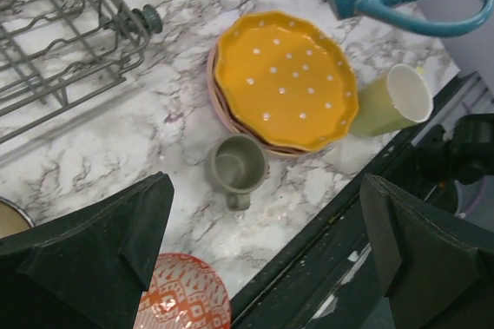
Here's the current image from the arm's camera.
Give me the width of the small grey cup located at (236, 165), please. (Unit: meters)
Close to 0.066 meters.
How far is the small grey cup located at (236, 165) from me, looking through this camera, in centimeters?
It's about 42.1 centimeters away.
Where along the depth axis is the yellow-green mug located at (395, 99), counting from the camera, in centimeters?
Approximately 46.5 centimeters.
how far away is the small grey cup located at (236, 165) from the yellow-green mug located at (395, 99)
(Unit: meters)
Approximately 0.233 meters.
